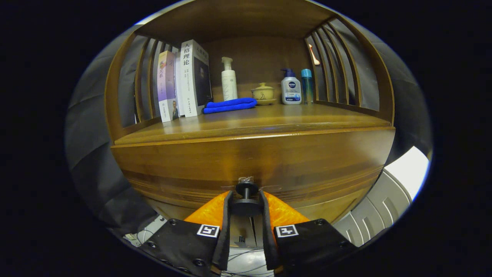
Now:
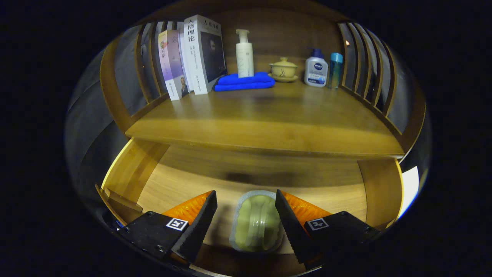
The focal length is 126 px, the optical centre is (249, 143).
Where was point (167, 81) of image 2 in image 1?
[161, 102]
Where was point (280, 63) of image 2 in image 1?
[260, 87]
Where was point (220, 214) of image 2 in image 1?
hidden
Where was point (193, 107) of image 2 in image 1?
[185, 122]
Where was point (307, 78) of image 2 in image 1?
[285, 98]
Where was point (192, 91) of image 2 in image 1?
[182, 116]
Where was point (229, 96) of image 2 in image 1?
[218, 114]
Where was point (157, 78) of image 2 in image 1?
[151, 100]
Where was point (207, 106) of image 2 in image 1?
[199, 120]
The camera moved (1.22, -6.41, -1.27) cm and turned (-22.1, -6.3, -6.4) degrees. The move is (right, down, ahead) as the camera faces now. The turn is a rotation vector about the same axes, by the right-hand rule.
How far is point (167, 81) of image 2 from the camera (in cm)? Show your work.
Same point in image 1: (161, 102)
Lens distortion: too large to triangulate
Depth by eye ~ 21.3 cm
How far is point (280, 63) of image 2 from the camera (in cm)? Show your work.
Same point in image 1: (260, 87)
Lens distortion: too large to triangulate
Depth by eye ~ 25.2 cm
